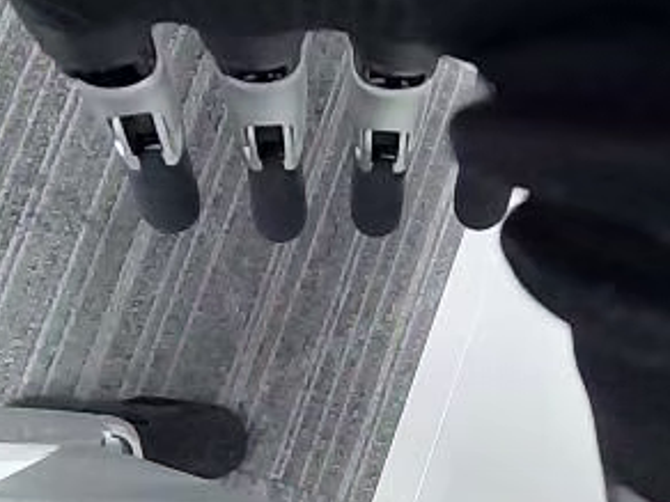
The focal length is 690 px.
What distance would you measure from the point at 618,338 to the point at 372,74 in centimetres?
9.3

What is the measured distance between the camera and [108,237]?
54.0cm

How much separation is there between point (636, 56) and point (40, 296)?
21.39 inches

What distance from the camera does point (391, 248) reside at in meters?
0.571

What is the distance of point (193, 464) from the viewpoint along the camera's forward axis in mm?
513

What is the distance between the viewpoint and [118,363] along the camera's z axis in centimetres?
53.9

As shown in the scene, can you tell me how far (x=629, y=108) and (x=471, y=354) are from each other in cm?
50.1

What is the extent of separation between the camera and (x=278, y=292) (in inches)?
21.88

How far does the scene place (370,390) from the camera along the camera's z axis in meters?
0.570

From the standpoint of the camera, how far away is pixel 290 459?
560 mm

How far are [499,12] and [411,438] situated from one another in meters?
0.539

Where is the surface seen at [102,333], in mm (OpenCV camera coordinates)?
(-169, 62, 538)

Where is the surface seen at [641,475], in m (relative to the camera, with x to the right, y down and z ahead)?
(0.027, 0.019, 0.057)

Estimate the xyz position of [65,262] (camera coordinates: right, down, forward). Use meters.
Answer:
(-0.194, 0.009, 0.536)

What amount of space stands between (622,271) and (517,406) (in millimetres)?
452

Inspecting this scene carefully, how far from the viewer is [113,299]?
539 millimetres

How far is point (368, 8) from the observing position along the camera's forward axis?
0.062m
